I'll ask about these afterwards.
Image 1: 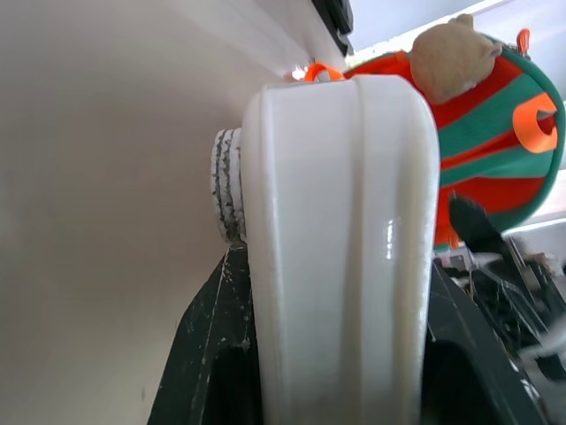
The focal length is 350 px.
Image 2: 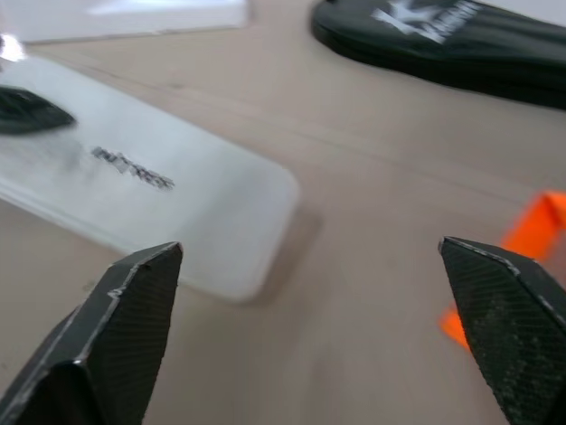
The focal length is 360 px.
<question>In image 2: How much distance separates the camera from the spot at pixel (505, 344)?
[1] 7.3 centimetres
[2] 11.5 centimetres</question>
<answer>1</answer>
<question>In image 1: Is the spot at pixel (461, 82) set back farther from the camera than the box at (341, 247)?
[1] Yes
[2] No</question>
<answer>1</answer>
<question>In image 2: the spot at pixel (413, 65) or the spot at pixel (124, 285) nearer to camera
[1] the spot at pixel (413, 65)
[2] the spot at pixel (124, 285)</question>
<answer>2</answer>
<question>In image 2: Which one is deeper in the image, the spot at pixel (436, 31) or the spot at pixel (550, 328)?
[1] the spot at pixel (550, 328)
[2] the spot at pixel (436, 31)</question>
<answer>2</answer>
